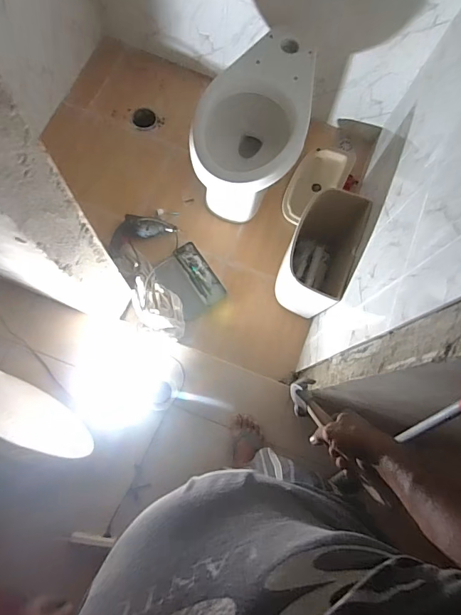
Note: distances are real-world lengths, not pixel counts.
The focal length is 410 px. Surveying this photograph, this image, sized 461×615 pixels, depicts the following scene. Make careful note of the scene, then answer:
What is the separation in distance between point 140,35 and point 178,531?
205.1 centimetres

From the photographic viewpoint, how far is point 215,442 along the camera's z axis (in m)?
1.41

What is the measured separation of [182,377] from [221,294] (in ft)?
1.16

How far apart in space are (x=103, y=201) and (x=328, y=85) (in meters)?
1.04

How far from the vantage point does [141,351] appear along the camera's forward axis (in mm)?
1505

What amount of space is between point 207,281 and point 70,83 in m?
1.03

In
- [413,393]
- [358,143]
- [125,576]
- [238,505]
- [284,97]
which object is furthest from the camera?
[358,143]

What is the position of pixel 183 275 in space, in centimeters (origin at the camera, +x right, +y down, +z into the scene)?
(-18.2, -12.2, 156.7)

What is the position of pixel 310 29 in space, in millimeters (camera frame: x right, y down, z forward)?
(298, -1034, 1520)

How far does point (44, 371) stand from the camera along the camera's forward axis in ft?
4.78

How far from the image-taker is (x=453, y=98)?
0.97 meters

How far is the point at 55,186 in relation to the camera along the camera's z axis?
0.78 metres

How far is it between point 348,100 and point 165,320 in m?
1.19

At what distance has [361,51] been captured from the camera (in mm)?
1518

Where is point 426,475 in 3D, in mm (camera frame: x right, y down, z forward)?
(764, 656, 1592)

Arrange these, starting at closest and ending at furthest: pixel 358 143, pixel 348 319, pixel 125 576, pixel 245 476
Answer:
pixel 125 576, pixel 245 476, pixel 348 319, pixel 358 143

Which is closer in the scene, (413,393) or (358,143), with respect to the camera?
(413,393)

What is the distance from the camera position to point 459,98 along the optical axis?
36.06 inches

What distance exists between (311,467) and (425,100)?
1.18m

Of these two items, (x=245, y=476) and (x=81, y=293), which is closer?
(x=245, y=476)

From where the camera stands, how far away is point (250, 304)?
162.4 centimetres

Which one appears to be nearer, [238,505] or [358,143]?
[238,505]

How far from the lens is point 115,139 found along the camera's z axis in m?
1.73
